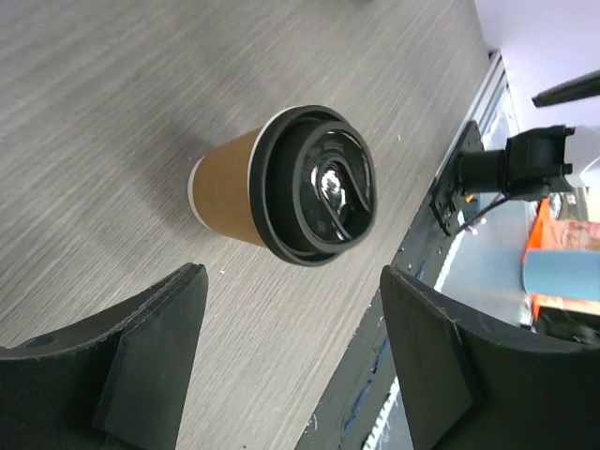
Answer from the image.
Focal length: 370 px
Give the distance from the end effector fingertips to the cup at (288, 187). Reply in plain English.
The cup at (288, 187) sits 4.4cm from the gripper's fingertips.
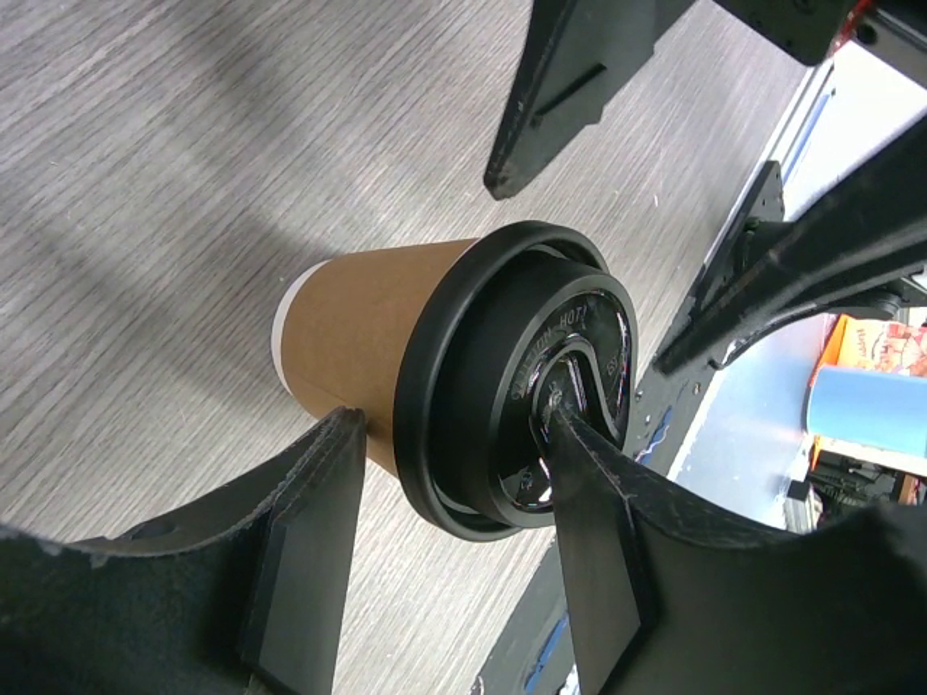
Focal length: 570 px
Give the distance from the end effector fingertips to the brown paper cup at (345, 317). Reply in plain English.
The brown paper cup at (345, 317) sits 4.4cm from the gripper's fingertips.
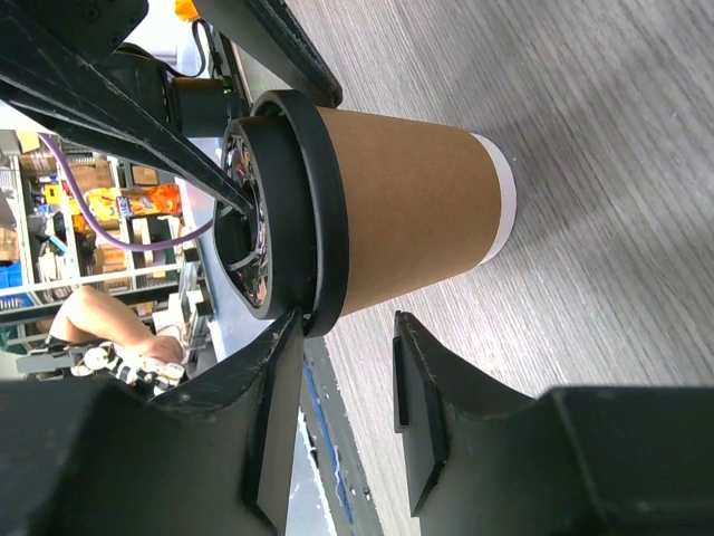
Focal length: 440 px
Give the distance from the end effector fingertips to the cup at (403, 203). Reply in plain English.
The cup at (403, 203) sits 4.3cm from the gripper's fingertips.
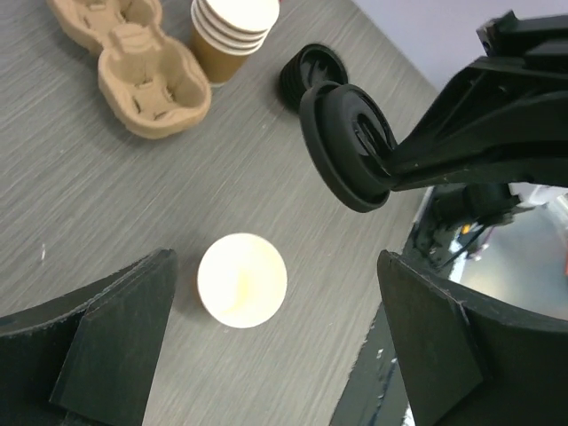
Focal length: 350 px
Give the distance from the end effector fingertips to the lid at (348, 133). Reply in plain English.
The lid at (348, 133) sits 8.4cm from the gripper's fingertips.
